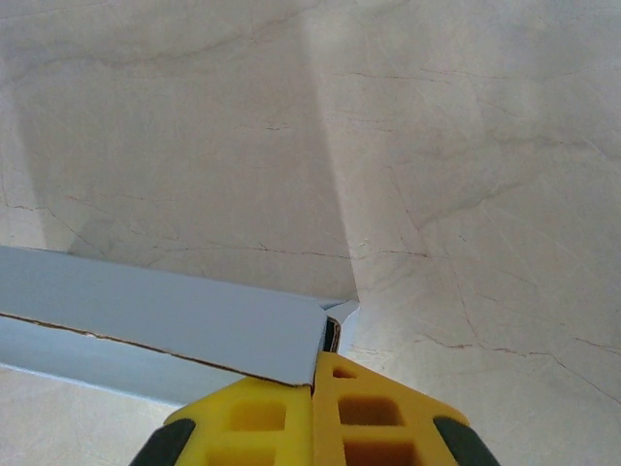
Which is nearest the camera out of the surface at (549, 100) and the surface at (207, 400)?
the surface at (207, 400)
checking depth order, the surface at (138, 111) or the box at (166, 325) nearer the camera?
the box at (166, 325)
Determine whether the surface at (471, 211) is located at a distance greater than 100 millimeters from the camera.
yes
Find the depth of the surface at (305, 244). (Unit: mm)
~236 millimeters
